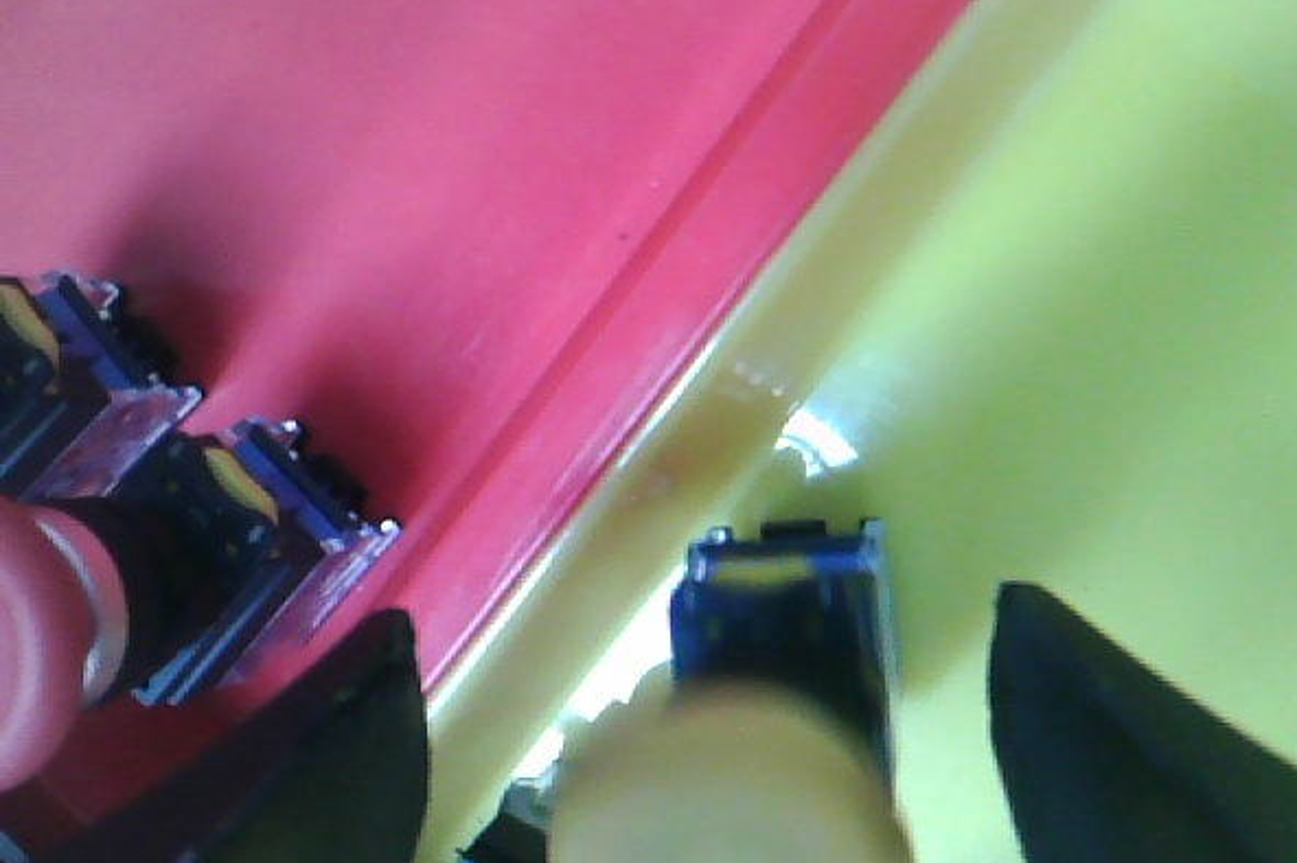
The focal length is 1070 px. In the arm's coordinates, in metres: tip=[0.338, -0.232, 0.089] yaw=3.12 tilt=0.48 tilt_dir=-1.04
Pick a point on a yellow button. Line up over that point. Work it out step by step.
Yellow button: at (735, 831)
Where the gripper would land: (715, 680)
Error right in the image ~ 0.004 m
Error up in the image ~ -0.012 m
Image right, in the arm's axes = (cos(yaw), sin(yaw)) = (cos(3.12), sin(3.12)) = (-1.000, 0.022)
Image up, in the arm's axes = (-sin(yaw), cos(yaw)) = (-0.022, -1.000)
Move = error right * image right + error up * image up = 0.004 * (-1.000, 0.022) + (-0.012) * (-0.022, -1.000) = (-0.004, 0.012) m
New position = tip + move = (0.338, -0.232) + (-0.004, 0.012) = (0.334, -0.220) m
Length of the move = sqrt((-0.004)**2 + 0.012**2) = 0.013 m
Lined up before the move (within 0.02 m)? 0.013 < 0.02, so yes
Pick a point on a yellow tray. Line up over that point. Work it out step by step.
Yellow tray: at (1140, 281)
Where the gripper would land: (715, 680)
Error right in the image ~ 0.052 m
Error up in the image ~ 0.048 m
Image right, in the arm's axes = (cos(yaw), sin(yaw)) = (cos(3.12), sin(3.12)) = (-1.000, 0.022)
Image up, in the arm's axes = (-sin(yaw), cos(yaw)) = (-0.022, -1.000)
Move = error right * image right + error up * image up = 0.052 * (-1.000, 0.022) + 0.048 * (-0.022, -1.000) = (-0.053, -0.047) m
New position = tip + move = (0.338, -0.232) + (-0.053, -0.047) = (0.285, -0.279) m
Length of the move = sqrt((-0.053)**2 + (-0.047)**2) = 0.071 m
Lined up before the move (within 0.02 m)? 0.071 >= 0.02, so no
